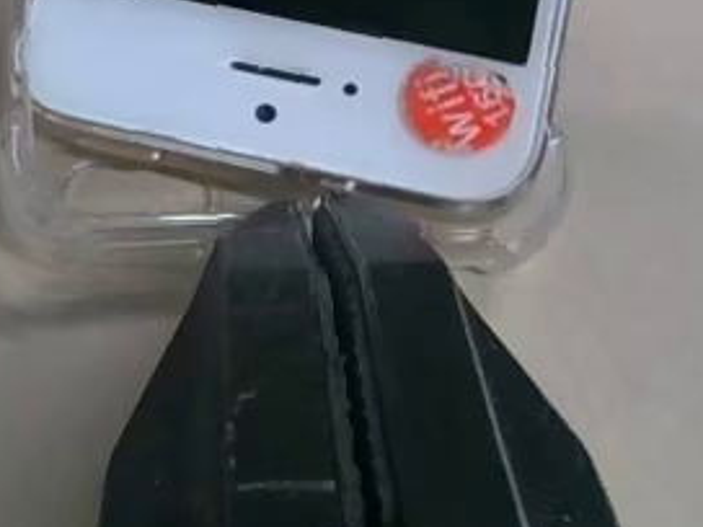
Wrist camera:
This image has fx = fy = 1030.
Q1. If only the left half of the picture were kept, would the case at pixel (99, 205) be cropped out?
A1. no

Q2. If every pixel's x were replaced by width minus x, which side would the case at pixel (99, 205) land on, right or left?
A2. right

